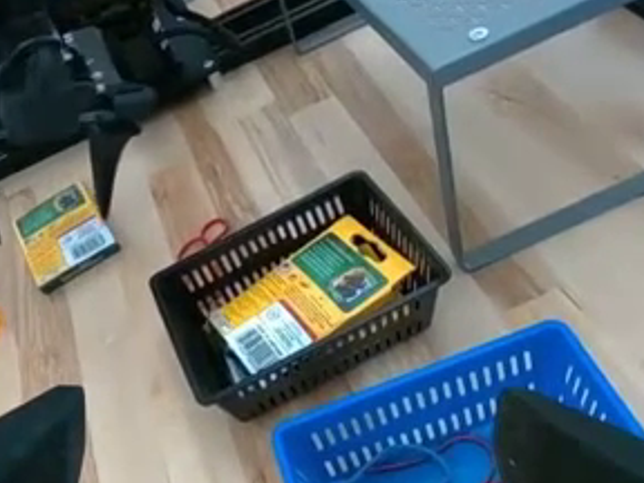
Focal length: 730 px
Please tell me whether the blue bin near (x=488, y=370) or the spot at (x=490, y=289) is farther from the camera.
the spot at (x=490, y=289)
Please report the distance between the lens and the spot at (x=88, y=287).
54.2 centimeters
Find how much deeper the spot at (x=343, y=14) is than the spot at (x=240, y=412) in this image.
29.7 centimeters
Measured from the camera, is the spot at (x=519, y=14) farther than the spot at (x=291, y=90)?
nope
